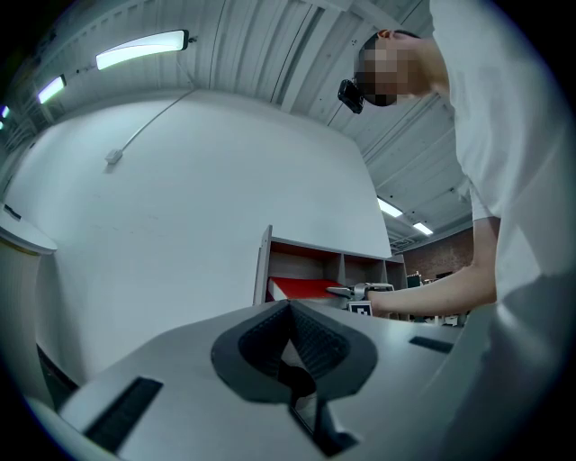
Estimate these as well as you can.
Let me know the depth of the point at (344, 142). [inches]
roughly 52.7in
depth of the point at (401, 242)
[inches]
roughly 139.2in
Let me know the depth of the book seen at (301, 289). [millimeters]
roughly 385mm
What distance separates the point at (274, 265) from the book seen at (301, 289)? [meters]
roughly 0.197m
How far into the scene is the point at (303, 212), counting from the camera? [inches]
roughly 28.4in
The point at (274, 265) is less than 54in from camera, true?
yes
